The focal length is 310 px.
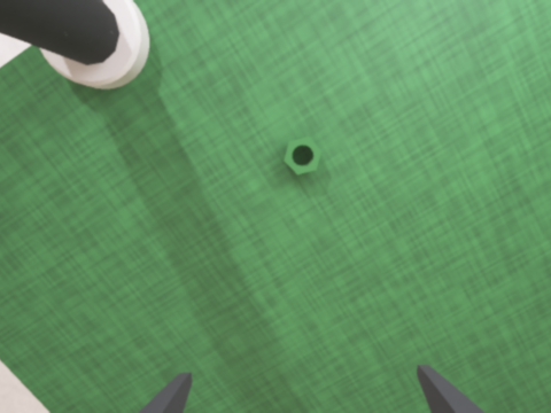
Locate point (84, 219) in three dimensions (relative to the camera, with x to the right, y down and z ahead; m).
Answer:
(-0.193, 0.013, 0.334)

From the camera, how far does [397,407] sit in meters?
0.363

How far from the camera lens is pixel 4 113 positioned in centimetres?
31.6

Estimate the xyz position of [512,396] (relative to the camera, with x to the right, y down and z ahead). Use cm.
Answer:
(28.8, 23.0, 35.4)

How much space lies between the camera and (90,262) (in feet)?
1.125

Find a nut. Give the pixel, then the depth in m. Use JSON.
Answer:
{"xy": [315, 155], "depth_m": 0.292}

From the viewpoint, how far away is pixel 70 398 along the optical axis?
378 mm

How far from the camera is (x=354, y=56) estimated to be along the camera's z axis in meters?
0.289

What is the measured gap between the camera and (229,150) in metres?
0.312

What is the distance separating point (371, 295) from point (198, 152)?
239mm

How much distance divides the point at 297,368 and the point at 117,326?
207 millimetres

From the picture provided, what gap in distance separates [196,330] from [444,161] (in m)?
0.323

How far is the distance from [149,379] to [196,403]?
0.202ft

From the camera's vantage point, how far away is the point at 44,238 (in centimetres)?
34.0

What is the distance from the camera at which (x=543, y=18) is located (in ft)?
0.895
